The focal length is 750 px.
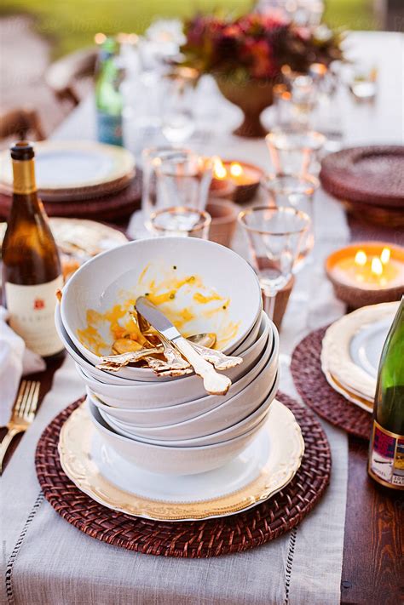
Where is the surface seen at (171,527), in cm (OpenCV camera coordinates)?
(-3, 21, 70)

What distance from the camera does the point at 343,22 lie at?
614cm

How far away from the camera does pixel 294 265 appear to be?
1.01 meters

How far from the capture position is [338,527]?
0.72 metres

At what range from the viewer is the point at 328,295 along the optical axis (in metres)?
1.17

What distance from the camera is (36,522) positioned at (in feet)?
2.38

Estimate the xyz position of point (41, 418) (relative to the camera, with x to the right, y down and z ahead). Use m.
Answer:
(-0.19, 0.13, 0.88)

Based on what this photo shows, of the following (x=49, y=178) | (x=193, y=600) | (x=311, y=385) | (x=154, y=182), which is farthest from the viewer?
(x=49, y=178)

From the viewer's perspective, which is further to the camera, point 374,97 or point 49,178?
point 374,97

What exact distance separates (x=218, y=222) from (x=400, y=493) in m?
0.59

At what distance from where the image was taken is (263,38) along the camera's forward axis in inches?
67.0

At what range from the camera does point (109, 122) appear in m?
1.73

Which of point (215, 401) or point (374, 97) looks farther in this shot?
point (374, 97)

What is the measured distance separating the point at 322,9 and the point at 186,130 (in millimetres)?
1496

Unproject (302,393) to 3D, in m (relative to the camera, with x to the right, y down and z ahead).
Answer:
(0.12, 0.11, 0.92)

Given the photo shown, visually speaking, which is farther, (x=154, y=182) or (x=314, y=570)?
(x=154, y=182)

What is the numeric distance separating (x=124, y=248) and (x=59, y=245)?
0.45 metres

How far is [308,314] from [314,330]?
0.08 meters

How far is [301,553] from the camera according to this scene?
0.70 metres

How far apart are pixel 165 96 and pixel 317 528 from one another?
1.29m

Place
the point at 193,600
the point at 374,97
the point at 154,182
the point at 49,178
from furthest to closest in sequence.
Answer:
the point at 374,97, the point at 49,178, the point at 154,182, the point at 193,600

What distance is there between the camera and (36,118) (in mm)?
2074

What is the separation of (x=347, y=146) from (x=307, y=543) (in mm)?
1246
